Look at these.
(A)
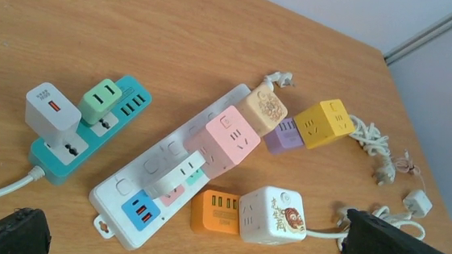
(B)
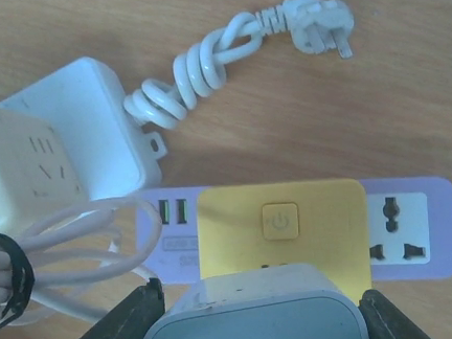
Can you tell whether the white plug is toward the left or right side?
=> right
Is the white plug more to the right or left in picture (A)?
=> left
